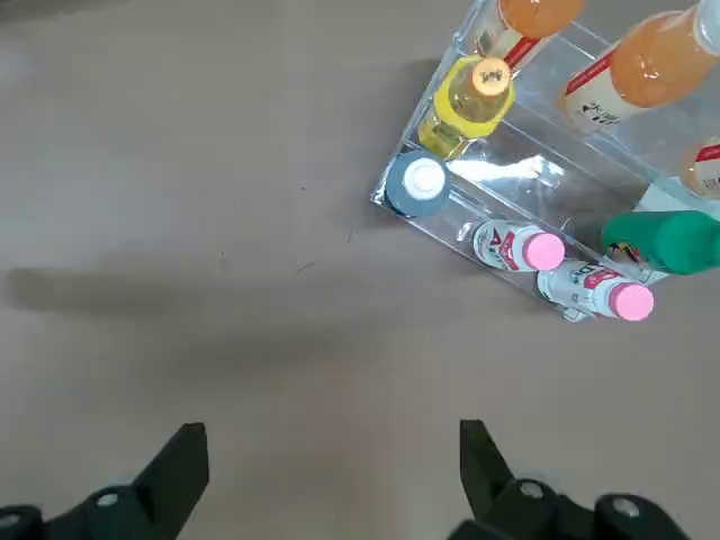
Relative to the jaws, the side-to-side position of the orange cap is 4.1 inches to the right.
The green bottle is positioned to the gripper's right.
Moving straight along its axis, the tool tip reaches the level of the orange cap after 7.4 inches.
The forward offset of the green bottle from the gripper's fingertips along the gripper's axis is 10.7 inches.
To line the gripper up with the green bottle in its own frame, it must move 2.1 inches up.
